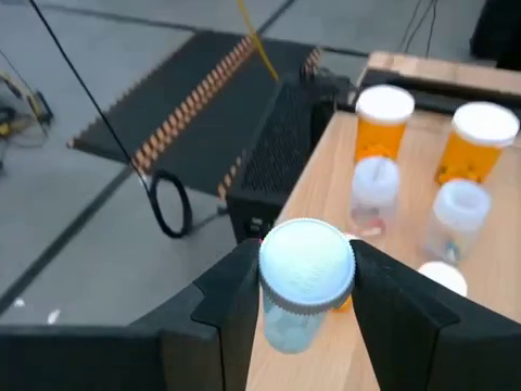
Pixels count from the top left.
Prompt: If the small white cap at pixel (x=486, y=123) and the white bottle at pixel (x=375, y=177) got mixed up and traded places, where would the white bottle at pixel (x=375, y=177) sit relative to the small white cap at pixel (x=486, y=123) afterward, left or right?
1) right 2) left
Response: 1

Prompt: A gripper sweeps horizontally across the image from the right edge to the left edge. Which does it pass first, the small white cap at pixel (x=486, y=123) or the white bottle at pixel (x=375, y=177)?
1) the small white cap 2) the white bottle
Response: 1

